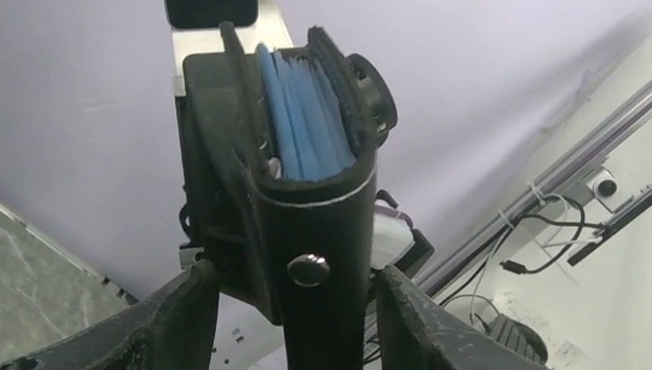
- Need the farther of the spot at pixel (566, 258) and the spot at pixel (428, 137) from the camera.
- The spot at pixel (428, 137)
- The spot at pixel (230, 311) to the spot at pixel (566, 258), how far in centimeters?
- 43.6 cm
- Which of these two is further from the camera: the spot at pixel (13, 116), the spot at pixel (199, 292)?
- The spot at pixel (13, 116)
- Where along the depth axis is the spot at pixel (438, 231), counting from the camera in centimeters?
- 86.3 cm
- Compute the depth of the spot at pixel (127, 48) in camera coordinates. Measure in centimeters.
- 72.6 cm
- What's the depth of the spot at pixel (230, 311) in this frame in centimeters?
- 55.8 cm
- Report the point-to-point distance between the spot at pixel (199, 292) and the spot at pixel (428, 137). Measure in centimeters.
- 71.7 cm
